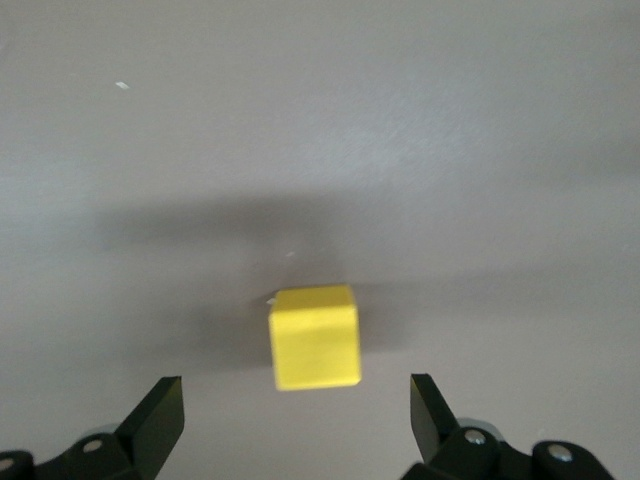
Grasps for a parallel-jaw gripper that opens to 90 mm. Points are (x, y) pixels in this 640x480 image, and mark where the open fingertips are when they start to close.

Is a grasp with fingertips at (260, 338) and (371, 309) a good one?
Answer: Yes

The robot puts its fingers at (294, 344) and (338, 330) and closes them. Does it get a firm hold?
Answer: No

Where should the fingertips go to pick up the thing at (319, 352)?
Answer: [[261, 334], [369, 324]]

